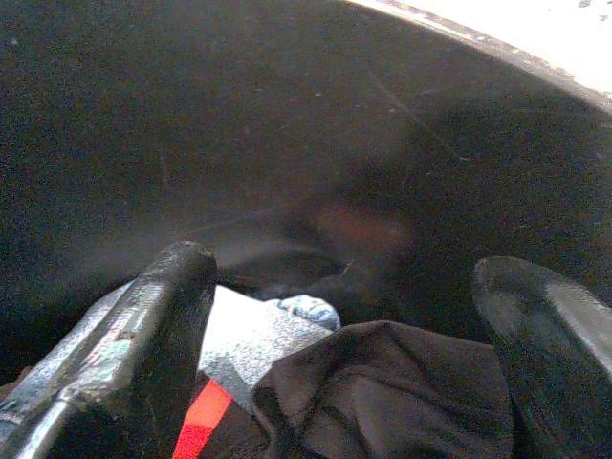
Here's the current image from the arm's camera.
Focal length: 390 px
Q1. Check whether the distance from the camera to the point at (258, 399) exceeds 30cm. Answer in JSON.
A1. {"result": false}

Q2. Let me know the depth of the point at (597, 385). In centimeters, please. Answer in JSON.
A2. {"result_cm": 6.1}

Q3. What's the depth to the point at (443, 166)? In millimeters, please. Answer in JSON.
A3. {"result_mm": 141}

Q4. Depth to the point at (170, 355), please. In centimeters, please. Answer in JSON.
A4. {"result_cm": 6.8}

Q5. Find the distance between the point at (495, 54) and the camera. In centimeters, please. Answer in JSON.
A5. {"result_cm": 11.1}

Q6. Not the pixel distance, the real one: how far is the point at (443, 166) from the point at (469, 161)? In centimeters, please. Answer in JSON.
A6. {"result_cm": 1.0}

